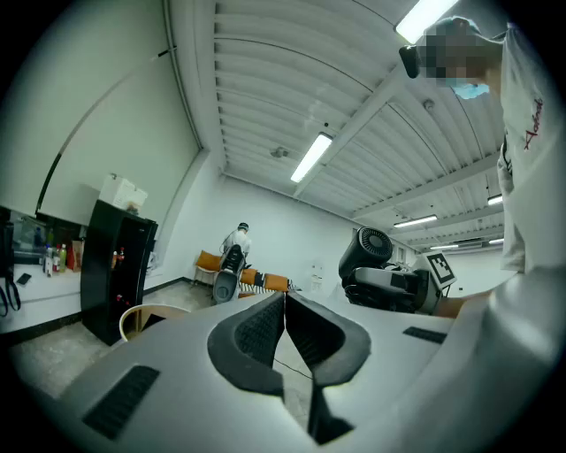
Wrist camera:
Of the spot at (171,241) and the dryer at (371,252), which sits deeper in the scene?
the spot at (171,241)
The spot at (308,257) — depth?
~3.39 meters
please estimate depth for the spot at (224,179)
~3.21 meters
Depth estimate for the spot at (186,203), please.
~2.00 meters
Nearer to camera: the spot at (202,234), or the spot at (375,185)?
the spot at (375,185)
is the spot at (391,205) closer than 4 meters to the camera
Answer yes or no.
yes
